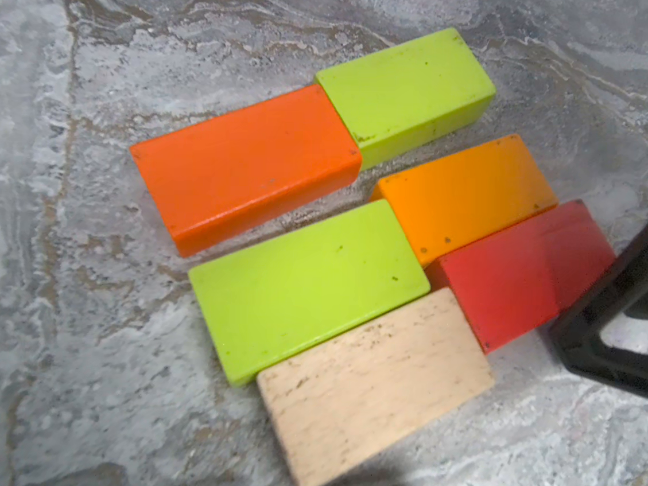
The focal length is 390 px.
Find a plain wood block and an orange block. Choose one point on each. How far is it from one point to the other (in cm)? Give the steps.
Plain wood block: at (348, 396), depth ≈ 9.2 cm
Orange block: at (229, 171), depth ≈ 10.2 cm
Gap in the image plane ≈ 6.2 cm
Depth gap = 10.2 - 9.2 = 1.0 cm
Distance = √(gap in the image plane² + depth gap²) = √(6.2² + 1.0²) = 6.3 cm
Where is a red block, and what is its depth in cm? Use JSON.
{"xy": [516, 277], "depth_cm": 11.0}
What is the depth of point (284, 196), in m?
0.11
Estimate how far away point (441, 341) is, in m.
0.10
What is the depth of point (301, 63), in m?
0.13
